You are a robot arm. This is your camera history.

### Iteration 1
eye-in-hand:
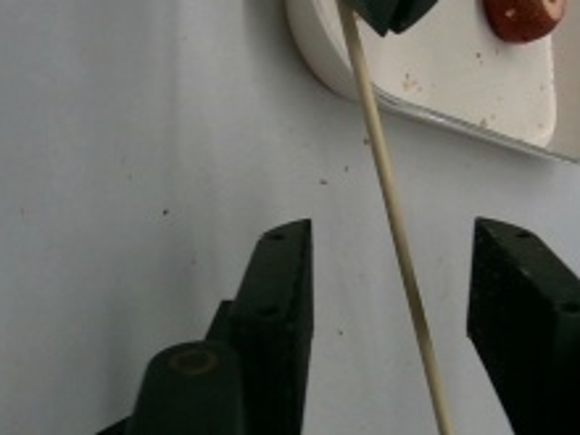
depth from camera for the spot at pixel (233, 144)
around 13.6 cm
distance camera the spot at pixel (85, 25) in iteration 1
around 11.9 cm

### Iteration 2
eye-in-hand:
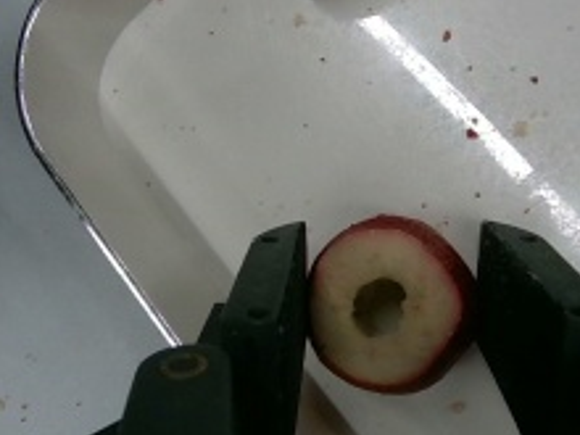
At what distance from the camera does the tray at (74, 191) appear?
around 12.0 cm
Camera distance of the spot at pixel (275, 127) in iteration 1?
around 14.4 cm
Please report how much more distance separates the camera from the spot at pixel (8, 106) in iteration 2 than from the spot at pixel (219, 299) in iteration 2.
around 2.5 cm
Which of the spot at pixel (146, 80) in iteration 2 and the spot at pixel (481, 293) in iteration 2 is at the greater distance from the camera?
the spot at pixel (146, 80) in iteration 2
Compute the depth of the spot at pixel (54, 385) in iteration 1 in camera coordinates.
around 10.6 cm
